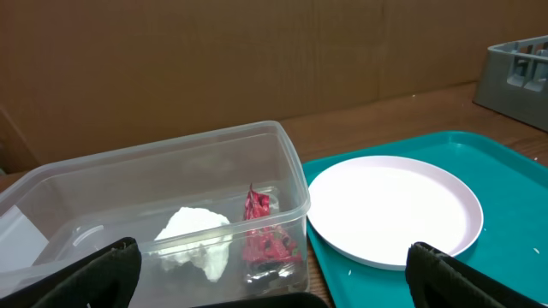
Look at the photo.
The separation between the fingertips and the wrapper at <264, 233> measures 11.3 cm.
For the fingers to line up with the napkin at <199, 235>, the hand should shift 5.4 cm to the left.
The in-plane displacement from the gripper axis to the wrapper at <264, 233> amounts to 0.7 cm to the left and 7.0 cm down.
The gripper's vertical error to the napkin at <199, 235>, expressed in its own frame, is 6.8 cm down.
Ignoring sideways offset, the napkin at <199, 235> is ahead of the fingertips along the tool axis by 8.3 cm.
